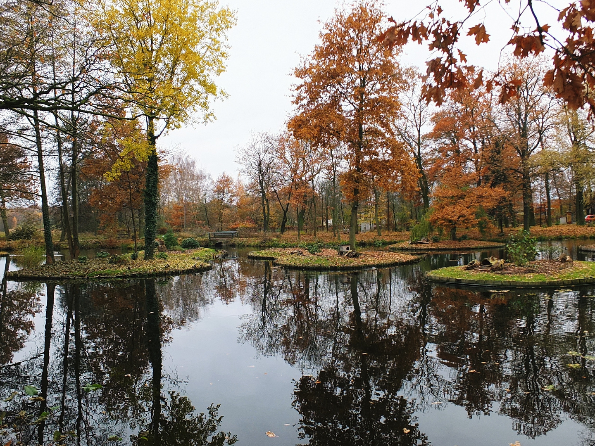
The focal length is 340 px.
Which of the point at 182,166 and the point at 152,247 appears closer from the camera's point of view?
the point at 152,247

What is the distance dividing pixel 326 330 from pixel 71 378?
3883 mm

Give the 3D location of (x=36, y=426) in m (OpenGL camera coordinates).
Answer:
(-2.52, -1.97, -3.26)

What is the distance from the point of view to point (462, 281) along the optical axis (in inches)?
397

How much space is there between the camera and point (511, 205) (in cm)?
2877

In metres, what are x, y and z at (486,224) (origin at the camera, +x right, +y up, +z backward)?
(14.96, -0.15, -26.51)

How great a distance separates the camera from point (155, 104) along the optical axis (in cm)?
625

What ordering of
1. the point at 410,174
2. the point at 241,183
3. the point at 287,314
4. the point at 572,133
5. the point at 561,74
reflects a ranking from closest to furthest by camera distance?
the point at 561,74 → the point at 287,314 → the point at 410,174 → the point at 572,133 → the point at 241,183

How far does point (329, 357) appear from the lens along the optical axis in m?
4.90

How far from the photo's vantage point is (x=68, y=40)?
708 centimetres

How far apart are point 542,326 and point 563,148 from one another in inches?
948

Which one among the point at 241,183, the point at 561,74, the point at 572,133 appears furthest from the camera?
the point at 241,183

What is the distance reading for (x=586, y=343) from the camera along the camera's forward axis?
196 inches

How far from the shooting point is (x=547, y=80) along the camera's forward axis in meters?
2.30

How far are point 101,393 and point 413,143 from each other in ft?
107

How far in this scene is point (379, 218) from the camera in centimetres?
3827

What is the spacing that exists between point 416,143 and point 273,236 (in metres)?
16.1

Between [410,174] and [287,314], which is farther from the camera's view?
[410,174]

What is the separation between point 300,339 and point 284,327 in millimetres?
809

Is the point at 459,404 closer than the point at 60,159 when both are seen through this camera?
Yes

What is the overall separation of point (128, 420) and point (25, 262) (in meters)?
17.7

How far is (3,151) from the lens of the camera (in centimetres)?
1963

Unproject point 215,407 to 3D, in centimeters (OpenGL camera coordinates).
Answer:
(-90, -204, -371)
